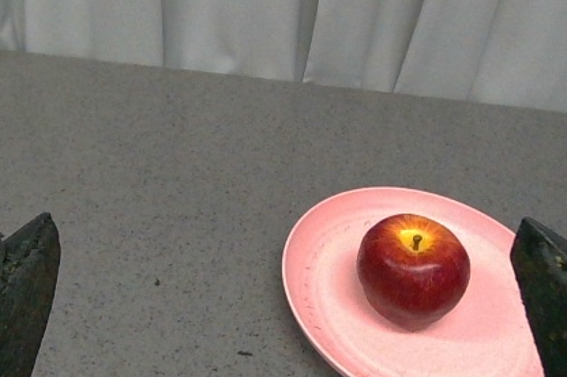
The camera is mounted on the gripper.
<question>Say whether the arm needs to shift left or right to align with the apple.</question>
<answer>Right.</answer>
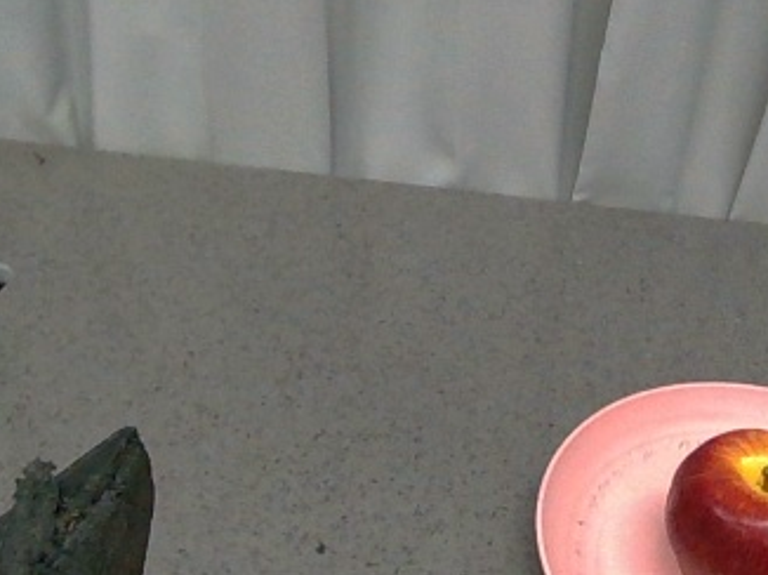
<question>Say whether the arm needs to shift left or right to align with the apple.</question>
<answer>Right.</answer>
